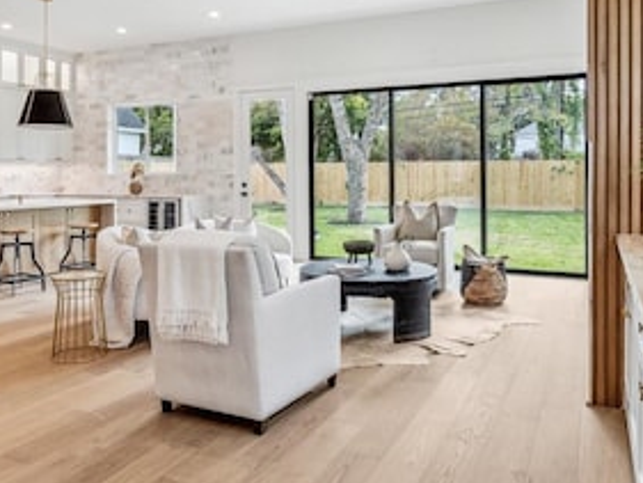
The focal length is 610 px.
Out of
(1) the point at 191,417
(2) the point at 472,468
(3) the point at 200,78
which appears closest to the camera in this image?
(2) the point at 472,468

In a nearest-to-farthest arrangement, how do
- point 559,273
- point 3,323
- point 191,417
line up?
point 191,417
point 3,323
point 559,273

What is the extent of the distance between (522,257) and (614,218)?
164 inches

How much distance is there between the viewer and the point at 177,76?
864cm

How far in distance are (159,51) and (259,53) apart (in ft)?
5.78

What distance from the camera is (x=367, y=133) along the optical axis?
25.2 feet

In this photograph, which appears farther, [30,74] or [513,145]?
[30,74]

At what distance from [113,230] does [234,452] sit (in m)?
2.40

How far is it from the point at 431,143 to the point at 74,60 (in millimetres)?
5978

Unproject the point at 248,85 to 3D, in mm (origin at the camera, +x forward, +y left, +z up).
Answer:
(8136, 1012, 2170)

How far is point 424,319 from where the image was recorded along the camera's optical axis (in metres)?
4.55

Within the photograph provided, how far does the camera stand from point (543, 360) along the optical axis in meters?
4.06

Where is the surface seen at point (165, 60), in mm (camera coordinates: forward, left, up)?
(8714, 2316, 2713)

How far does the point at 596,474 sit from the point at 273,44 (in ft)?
21.9

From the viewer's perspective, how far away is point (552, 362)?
4008 millimetres

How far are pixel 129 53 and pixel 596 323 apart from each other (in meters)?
7.96

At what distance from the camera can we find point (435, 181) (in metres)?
7.40

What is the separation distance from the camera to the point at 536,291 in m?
6.16

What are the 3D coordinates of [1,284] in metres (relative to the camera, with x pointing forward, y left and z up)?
(6.44, 3.37, -0.42)

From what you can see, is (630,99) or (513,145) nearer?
(630,99)

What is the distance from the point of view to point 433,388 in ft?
11.8

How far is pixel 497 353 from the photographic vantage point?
13.8 feet

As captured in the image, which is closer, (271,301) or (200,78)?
(271,301)
